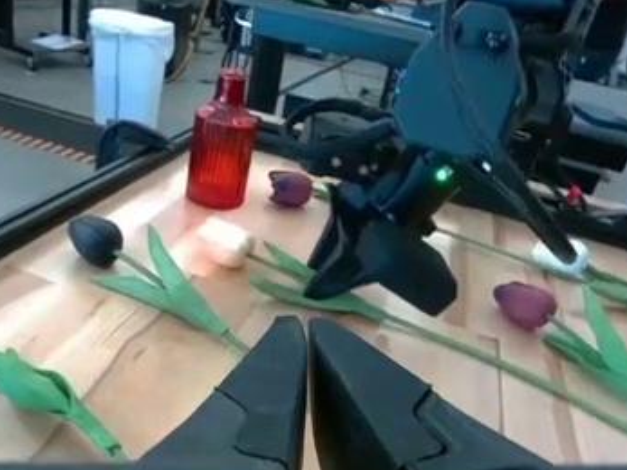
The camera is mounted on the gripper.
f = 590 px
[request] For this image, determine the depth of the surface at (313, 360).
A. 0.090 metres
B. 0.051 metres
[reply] A
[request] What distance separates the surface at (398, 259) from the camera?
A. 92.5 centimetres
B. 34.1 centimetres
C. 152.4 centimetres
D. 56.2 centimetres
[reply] B
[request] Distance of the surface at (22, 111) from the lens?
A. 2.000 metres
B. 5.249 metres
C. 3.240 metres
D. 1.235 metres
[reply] C
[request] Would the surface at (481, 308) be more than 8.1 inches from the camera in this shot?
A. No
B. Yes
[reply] B
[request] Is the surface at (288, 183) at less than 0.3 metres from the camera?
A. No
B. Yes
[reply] A
